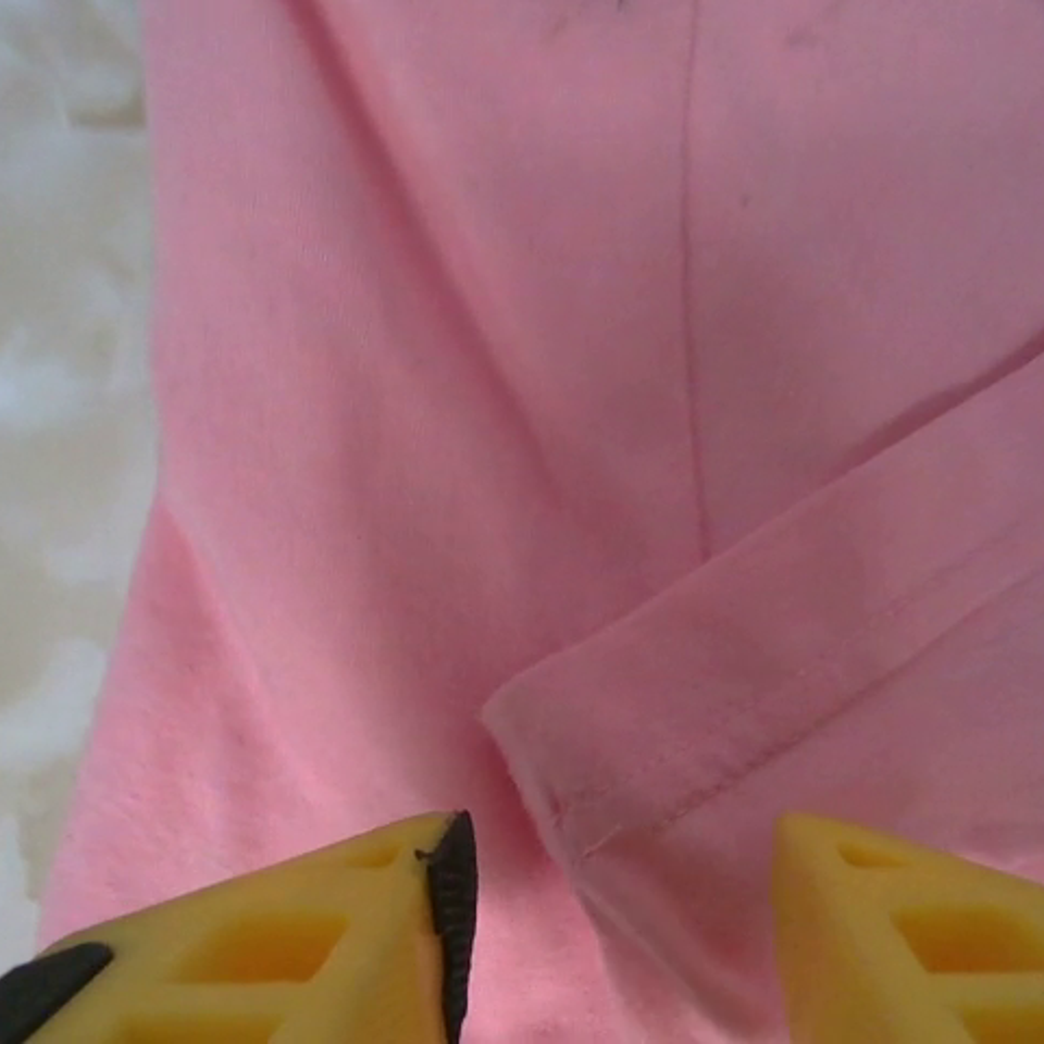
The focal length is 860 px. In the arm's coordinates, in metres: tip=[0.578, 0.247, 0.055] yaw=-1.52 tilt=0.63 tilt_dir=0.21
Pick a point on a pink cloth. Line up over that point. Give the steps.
Pink cloth: pixel (718, 414)
Going straight down, the gripper lands at: (642, 815)
Gap right in the image ~ 0.012 m
Gap up in the image ~ 0.060 m
Image right, in the arm's axes = (cos(yaw), sin(yaw)) = (cos(-1.52), sin(-1.52)) = (0.051, -0.999)
Image up, in the arm's axes = (-sin(yaw), cos(yaw)) = (0.999, 0.051)
Move = gap right * image right + gap up * image up = 0.012 * (0.051, -0.999) + 0.060 * (0.999, 0.051) = (0.061, -0.009) m
Target = tip + move = (0.578, 0.247) + (0.061, -0.009) = (0.639, 0.238) m
Distance to move = sqrt(0.061**2 + (-0.009)**2) = 0.062 m
Lined up before moving (within 0.02 m)? 0.062 >= 0.02, so no
